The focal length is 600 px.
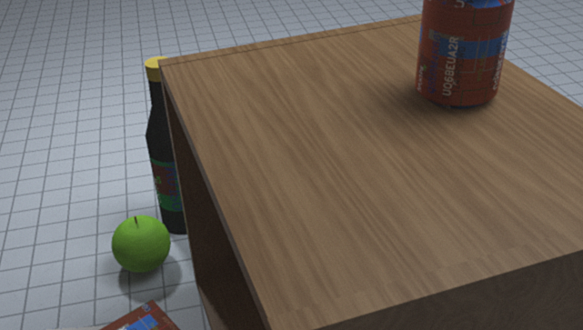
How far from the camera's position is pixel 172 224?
777 millimetres

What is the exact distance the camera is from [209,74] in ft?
1.717

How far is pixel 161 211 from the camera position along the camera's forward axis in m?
0.778

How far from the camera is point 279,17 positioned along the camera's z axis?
55.47 inches

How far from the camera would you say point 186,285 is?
70.9 centimetres

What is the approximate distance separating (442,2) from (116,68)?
916 mm

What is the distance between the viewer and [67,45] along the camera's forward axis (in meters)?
1.318

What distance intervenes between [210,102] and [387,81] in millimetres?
146

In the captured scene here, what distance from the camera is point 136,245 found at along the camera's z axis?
0.690 meters

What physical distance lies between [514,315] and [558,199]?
3.03 inches

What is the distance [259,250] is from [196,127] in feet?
0.478

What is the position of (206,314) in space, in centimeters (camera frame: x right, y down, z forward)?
(-9.6, 16.7, 67.2)

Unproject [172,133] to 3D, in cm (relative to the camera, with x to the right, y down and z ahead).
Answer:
(-11.4, -3.1, 57.9)

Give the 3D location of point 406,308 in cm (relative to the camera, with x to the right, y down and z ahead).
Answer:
(5.8, 7.3, 30.5)

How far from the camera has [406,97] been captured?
47.7 cm

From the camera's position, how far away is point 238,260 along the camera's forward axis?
34.6cm
